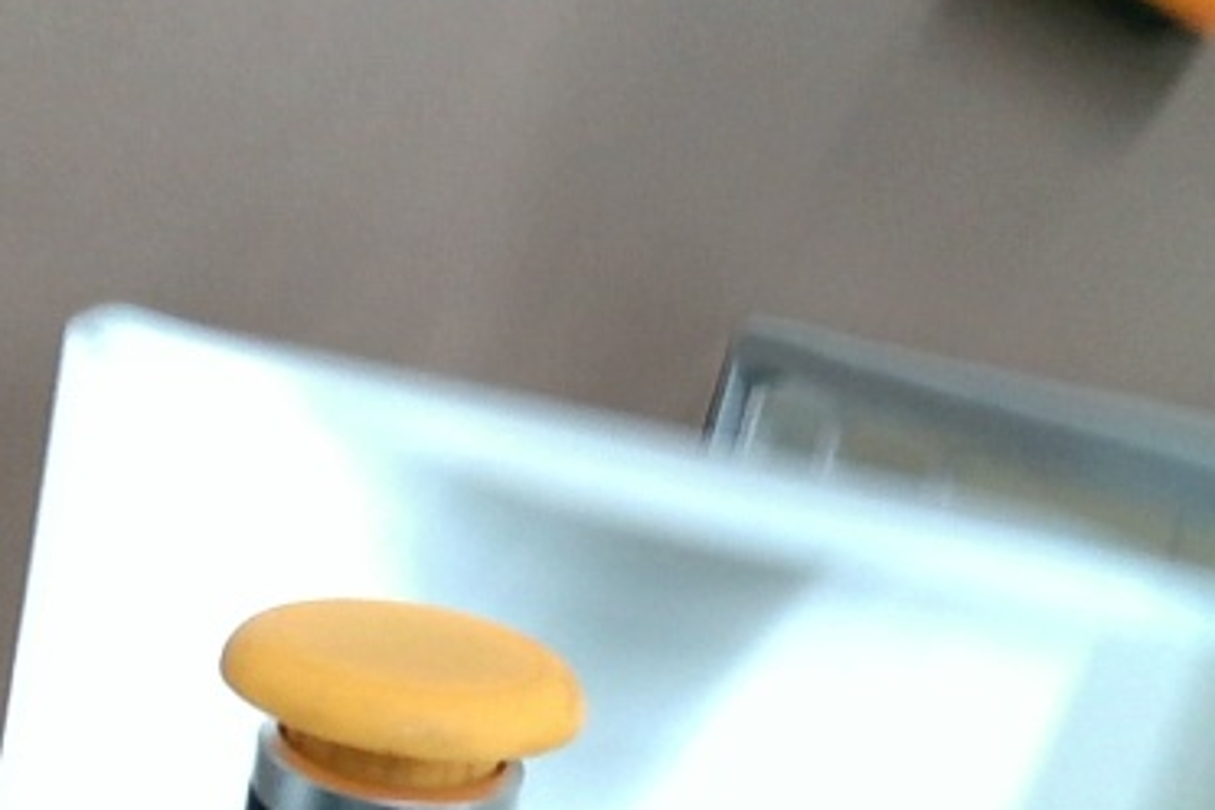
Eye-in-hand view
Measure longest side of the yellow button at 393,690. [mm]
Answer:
36 millimetres.
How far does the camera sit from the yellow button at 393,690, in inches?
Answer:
5 inches.
